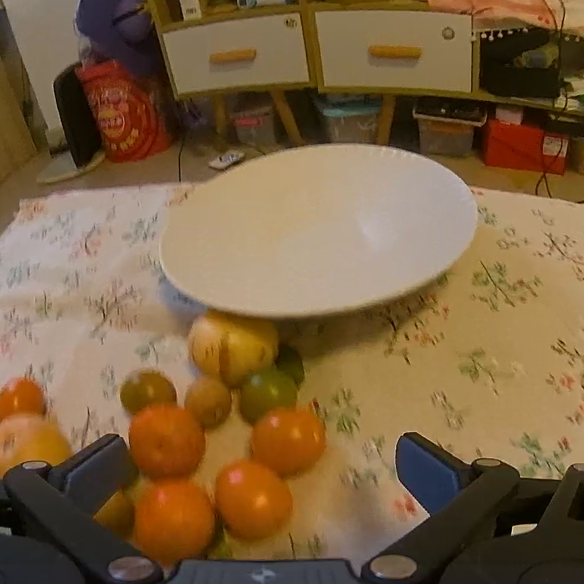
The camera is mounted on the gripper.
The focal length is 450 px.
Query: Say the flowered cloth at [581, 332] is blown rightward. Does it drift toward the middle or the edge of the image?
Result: The edge
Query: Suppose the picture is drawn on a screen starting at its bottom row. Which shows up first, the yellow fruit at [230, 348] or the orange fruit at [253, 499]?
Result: The orange fruit
